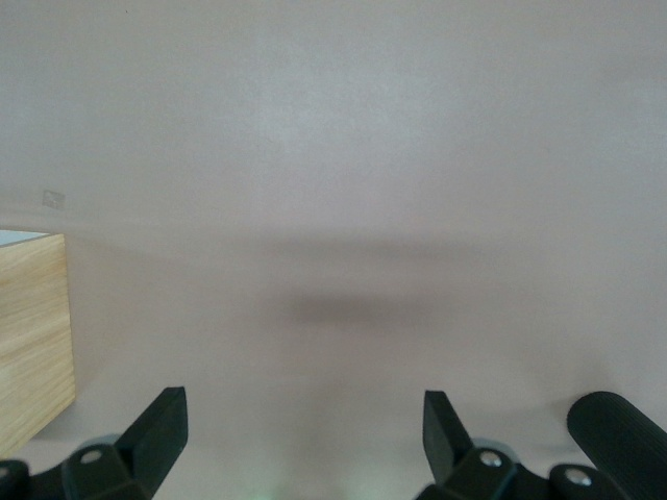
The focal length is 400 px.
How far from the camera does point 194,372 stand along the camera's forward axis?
0.591m

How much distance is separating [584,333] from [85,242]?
0.707 meters

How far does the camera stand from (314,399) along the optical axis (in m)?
0.596

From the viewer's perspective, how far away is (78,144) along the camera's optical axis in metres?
0.524

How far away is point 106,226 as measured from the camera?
547 millimetres

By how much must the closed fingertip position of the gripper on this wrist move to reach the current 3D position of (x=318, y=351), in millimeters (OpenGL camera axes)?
(-15, -84, -415)

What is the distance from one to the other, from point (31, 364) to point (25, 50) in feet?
1.299

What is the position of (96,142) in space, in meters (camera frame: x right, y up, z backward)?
(-0.314, 0.143, -0.523)

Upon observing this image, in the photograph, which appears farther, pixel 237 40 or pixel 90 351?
pixel 90 351

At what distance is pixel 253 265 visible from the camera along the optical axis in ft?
1.818

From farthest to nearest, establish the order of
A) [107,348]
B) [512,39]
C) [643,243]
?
[107,348] > [643,243] > [512,39]

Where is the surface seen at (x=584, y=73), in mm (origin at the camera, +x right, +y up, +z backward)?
(306, 220, -492)

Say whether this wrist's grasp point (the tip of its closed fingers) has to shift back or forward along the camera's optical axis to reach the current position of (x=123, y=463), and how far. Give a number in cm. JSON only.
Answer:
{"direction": "back", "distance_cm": 4.9}

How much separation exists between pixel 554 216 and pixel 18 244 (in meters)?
0.671

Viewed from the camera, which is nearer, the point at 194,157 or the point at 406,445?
the point at 194,157

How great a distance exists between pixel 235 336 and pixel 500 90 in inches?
19.01

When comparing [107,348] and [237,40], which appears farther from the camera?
[107,348]

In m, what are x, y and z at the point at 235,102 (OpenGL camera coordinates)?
(-0.128, 0.189, -0.509)

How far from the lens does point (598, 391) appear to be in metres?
0.582

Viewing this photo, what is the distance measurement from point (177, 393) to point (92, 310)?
52.5 centimetres

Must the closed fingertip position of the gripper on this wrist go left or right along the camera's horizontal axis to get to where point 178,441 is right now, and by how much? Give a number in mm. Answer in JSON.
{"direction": "left", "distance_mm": 45}

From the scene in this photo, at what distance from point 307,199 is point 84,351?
40.1 cm

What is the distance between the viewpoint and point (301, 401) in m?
0.597

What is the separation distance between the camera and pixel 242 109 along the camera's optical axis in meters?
0.511

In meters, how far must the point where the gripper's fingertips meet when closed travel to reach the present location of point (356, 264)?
0.391

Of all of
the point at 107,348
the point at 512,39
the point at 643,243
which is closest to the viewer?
the point at 512,39

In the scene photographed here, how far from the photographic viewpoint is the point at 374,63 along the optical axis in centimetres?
49.5
